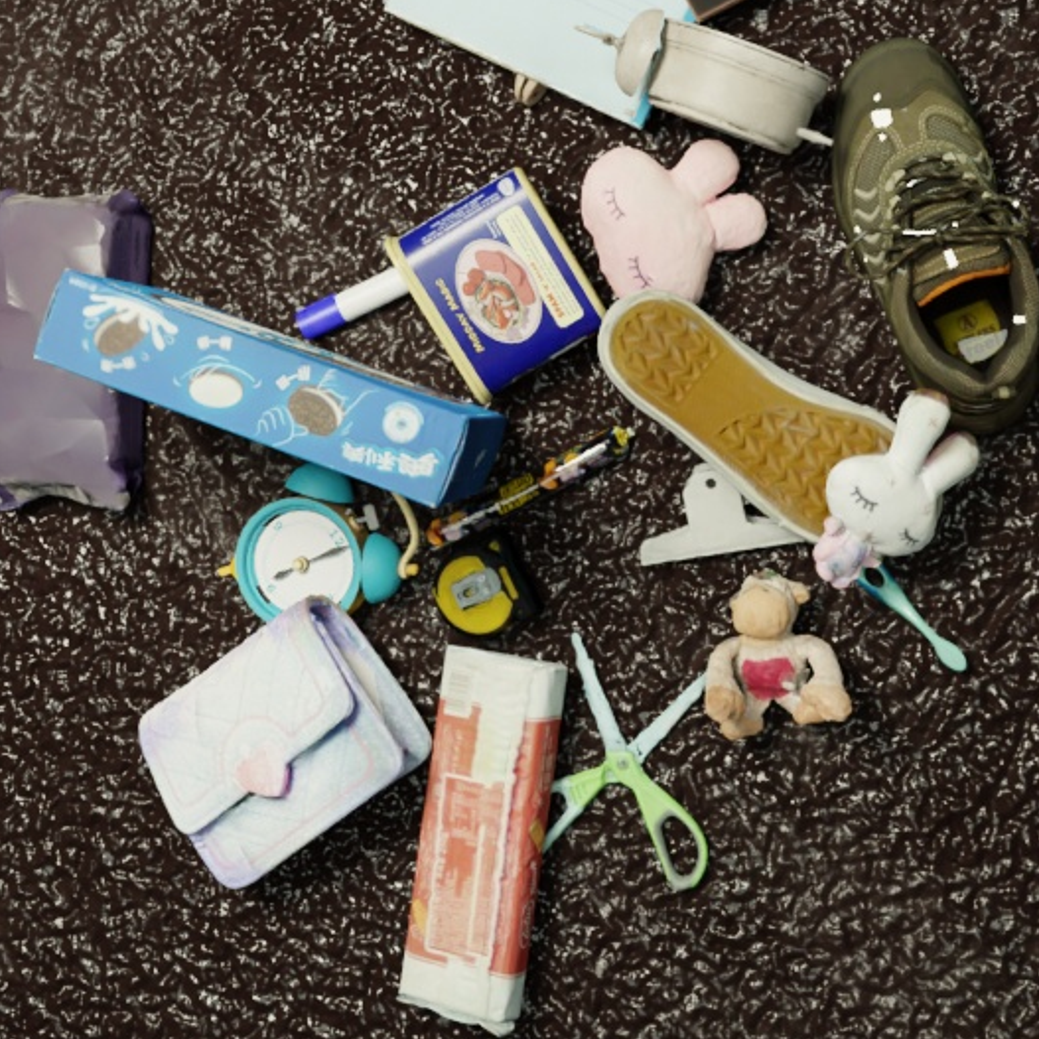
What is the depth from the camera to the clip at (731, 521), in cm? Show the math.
Edges: (638, 558), (801, 535)
Physical size across the line of sight ≈ 10.0 cm
Size in pixels = sqrt((801 - 638)^2 + (558 - 535)^2) = 165 px
Focal length ≈ 1810 px
Distance = focal length * physical size / size in pixels = 1810 * 10.0 / 165 = 109.7 cm
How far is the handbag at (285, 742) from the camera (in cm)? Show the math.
Edges: (168, 814), (385, 663)
Physical size across the line of sight ≈ 16.2 cm
Size in pixels = sqrt((385 - 168)^2 + (814 - 663)^2) = 264 px
Distance = focal length * physical size / size in pixels = 1810 * 16.2 / 264 = 111.1 cm
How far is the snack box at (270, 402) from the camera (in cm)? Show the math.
Edges: (47, 306), (491, 470)
Physical size across the line of sight ≈ 27.4 cm
Size in pixels = sqrt((491 - 47)^2 + (470 - 306)^2) = 473 px
Distance = focal length * physical size / size in pixels = 1810 * 27.4 / 473 = 104.8 cm
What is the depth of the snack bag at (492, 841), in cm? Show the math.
Edges: (507, 653), (455, 1021)
Physical size across the line of sight ≈ 22.8 cm
Size in pixels = sqrt((507 - 455)^2 + (1021 - 653)^2) = 372 px
Distance = focal length * physical size / size in pixels = 1810 * 22.8 / 372 = 110.9 cm
